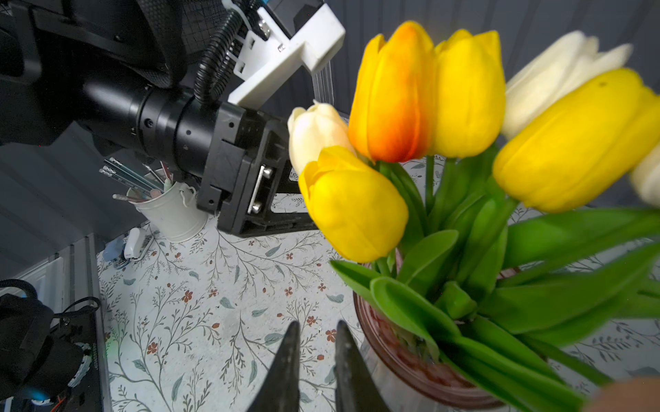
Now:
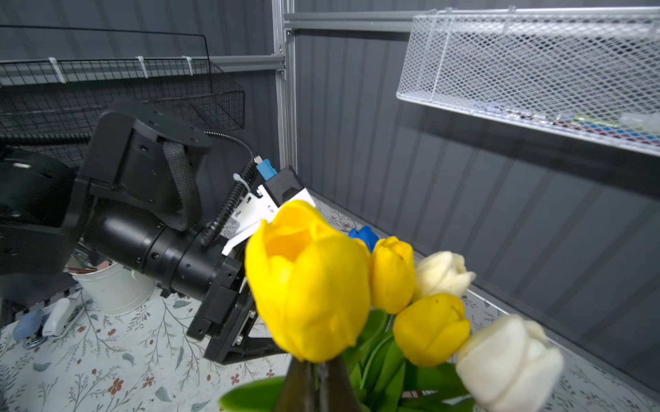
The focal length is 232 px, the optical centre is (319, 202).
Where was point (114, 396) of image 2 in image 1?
[187, 303]
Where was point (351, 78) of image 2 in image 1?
out of view
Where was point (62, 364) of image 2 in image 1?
[143, 279]
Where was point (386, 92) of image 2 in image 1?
out of view
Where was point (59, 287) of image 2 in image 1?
[133, 224]
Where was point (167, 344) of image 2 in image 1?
[224, 263]
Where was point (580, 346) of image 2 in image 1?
out of view
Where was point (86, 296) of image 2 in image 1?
[153, 227]
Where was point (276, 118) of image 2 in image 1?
hidden
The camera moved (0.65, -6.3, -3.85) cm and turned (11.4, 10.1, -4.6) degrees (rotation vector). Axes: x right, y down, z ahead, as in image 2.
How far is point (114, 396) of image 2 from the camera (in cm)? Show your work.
In image 1: (187, 303)
Lens distortion: small, but non-square pixels can throw off triangulation
Estimated depth: about 34.4 cm
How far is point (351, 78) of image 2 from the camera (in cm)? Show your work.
In image 1: out of view, so can't triangulate
Estimated depth: about 57.6 cm
